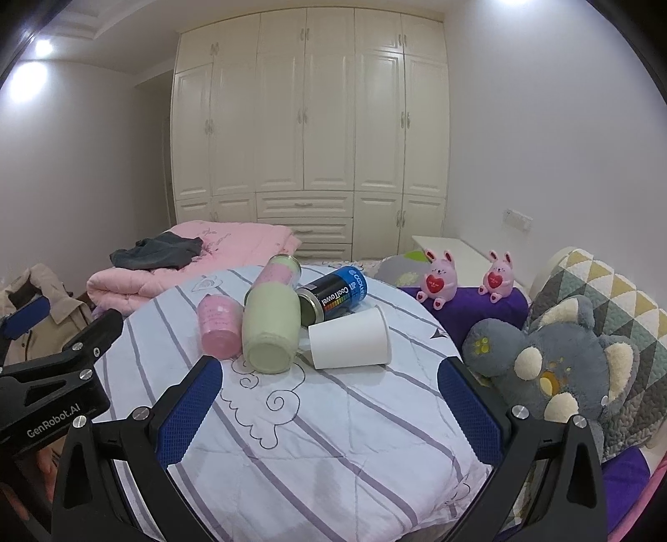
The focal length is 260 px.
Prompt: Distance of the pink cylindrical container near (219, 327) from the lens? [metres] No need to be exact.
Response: Close to 0.29m.

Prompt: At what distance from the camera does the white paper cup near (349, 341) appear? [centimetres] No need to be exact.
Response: It's roughly 27cm from the lens.

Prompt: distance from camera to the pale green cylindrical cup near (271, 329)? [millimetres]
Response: It's roughly 272mm from the lens.

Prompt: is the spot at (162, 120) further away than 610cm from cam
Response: no

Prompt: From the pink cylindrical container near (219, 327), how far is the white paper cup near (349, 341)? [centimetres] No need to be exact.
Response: I'd say 16cm.

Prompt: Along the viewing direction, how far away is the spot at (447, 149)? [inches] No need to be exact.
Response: The camera is 68in from the spot at (447, 149).

